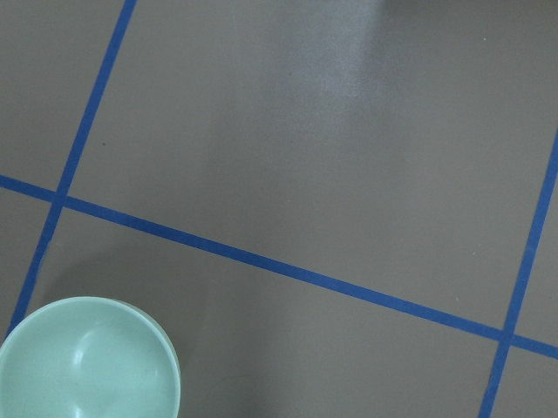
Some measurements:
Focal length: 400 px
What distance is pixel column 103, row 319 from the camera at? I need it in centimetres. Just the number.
32.3
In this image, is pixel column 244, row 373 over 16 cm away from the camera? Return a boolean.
true
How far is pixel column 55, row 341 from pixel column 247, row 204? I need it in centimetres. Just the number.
18.8
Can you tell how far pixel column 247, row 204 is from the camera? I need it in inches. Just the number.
13.7
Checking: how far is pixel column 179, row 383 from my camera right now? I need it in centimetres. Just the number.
30.1
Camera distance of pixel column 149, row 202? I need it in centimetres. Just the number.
34.7
